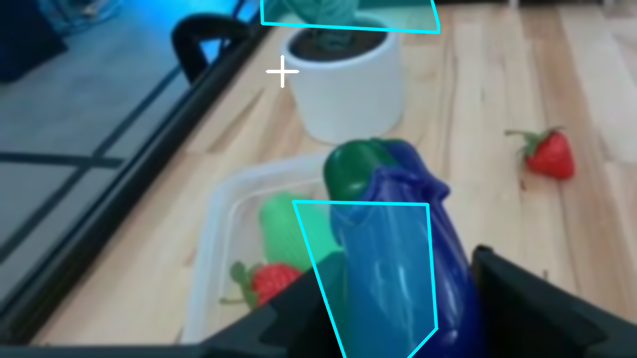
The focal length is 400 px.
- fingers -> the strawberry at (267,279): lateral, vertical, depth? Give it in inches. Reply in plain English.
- The hand-frame displacement from the fingertips to the strawberry at (267,279) is 2.3 inches to the left, 1.8 inches down and 2.6 inches forward.
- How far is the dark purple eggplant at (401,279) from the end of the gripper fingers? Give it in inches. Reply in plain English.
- From the end effector fingertips to the dark purple eggplant at (401,279) it is 1.2 inches.
